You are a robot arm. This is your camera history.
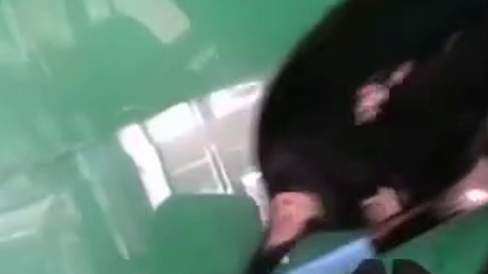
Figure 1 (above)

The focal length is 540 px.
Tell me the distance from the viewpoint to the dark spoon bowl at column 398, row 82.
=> 10.5cm
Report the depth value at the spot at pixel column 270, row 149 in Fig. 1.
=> 11.4cm
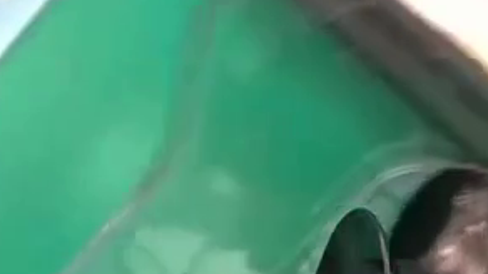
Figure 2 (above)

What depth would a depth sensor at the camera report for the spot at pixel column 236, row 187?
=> 18.2cm
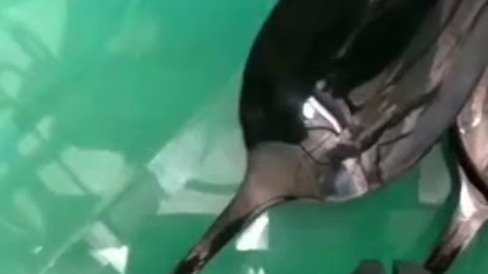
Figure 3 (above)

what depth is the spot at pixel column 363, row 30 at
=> 10.6cm
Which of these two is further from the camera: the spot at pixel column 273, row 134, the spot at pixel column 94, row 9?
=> The spot at pixel column 94, row 9
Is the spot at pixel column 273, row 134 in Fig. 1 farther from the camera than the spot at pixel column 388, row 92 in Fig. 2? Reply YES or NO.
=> NO
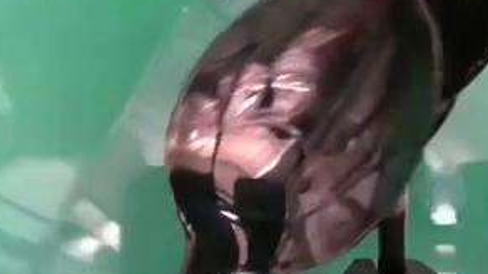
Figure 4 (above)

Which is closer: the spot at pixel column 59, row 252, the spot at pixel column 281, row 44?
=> The spot at pixel column 281, row 44
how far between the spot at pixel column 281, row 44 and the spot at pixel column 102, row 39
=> 6.4cm
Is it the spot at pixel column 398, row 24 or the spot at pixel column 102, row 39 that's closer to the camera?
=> The spot at pixel column 398, row 24
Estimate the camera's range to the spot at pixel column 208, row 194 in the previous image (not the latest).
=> 12.7cm
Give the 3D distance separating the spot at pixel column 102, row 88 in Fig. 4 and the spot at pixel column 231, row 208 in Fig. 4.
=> 6.2cm
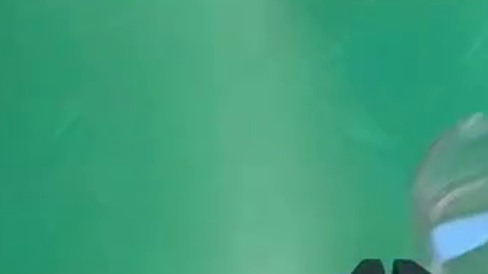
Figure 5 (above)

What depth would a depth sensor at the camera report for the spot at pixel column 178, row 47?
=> 36.4cm
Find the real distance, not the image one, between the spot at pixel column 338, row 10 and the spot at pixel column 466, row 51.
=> 8.3cm
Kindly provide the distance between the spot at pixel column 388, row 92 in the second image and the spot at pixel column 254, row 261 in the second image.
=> 6.9cm
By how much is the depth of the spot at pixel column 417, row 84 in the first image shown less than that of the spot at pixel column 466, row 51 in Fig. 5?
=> 21.2cm
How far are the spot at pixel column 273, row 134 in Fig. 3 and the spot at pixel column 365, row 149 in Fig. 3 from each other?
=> 1.9cm
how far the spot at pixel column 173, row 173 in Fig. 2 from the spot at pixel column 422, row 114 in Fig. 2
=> 8.5cm
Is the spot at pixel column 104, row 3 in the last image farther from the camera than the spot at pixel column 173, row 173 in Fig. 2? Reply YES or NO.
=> YES
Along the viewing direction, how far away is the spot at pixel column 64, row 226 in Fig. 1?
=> 13.3cm
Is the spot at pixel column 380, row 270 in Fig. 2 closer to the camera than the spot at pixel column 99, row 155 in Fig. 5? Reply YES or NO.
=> YES
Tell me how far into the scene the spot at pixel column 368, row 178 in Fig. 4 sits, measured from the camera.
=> 9.2cm
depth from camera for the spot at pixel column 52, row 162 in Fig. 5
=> 36.4cm
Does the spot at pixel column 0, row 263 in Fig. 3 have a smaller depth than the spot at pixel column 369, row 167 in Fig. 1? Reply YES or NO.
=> NO
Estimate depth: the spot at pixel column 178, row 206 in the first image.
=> 12.7cm
